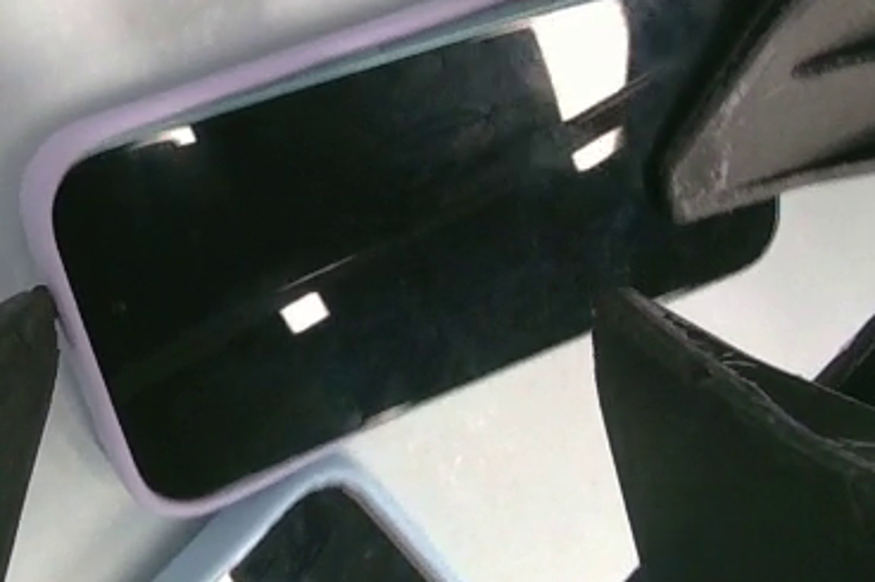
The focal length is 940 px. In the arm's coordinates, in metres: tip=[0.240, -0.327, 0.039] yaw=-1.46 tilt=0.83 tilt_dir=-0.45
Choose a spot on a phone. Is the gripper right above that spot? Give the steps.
Phone: pixel (284, 260)
Where the gripper would land: (273, 271)
Gap right in the image ≈ 0.002 m
Gap up in the image ≈ 0.002 m
Image right, in the arm's axes = (cos(yaw), sin(yaw)) = (cos(-1.46), sin(-1.46)) = (0.111, -0.994)
Image up, in the arm's axes = (-sin(yaw), cos(yaw)) = (0.994, 0.111)
Move = gap right × image right + gap up × image up = 0.002 × (0.111, -0.994) + 0.002 × (0.994, 0.111) = (0.002, -0.002) m
Target = tip + move = (0.240, -0.327) + (0.002, -0.002) = (0.242, -0.329) m
Distance to move = √(0.002² + (-0.002)²) = 0.003 m
Lined up (within 0.02 m)? 0.003 < 0.02, so yes
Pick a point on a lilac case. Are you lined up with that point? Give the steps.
Lilac case: pixel (177, 105)
Where the gripper would land: (273, 271)
Gap right in the image ≈ -0.013 m
Gap up in the image ≈ 0.029 m
Image right, in the arm's axes = (cos(yaw), sin(yaw)) = (cos(-1.46), sin(-1.46)) = (0.111, -0.994)
Image up, in the arm's axes = (-sin(yaw), cos(yaw)) = (0.994, 0.111)
Move = gap right × image right + gap up × image up = -0.013 × (0.111, -0.994) + 0.029 × (0.994, 0.111) = (0.027, 0.016) m
Target = tip + move = (0.240, -0.327) + (0.027, 0.016) = (0.267, -0.311) m
Distance to move = √(0.027² + 0.016²) = 0.031 m
Lined up (within 0.02 m)? 0.031 ≥ 0.02, so no
